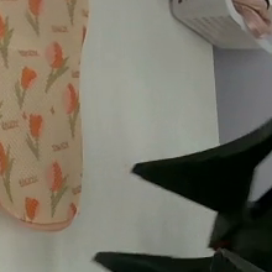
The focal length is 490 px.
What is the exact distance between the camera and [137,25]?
71.4 cm

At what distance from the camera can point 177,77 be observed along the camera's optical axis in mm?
800

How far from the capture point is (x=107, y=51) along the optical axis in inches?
24.95

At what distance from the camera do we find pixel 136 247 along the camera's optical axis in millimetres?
623

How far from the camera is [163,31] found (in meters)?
0.783

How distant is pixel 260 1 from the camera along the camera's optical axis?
781mm

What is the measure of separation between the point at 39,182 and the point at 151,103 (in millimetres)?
307

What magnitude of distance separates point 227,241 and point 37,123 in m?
0.203

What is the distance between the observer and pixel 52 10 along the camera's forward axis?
48.6 centimetres

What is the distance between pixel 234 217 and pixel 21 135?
7.73 inches

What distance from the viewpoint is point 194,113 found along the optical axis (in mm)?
839

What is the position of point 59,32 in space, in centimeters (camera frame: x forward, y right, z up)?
(48.7, -7.6, 10.1)

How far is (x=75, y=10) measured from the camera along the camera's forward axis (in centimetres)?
52.0

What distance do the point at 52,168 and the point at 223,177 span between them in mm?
165

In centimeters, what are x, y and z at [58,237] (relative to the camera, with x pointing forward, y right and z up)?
(49.7, -8.1, -10.7)

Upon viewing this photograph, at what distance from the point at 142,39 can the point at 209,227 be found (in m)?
0.331

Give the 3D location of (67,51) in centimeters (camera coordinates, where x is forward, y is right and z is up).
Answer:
(49.4, -7.0, 8.4)

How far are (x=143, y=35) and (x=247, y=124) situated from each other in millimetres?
330
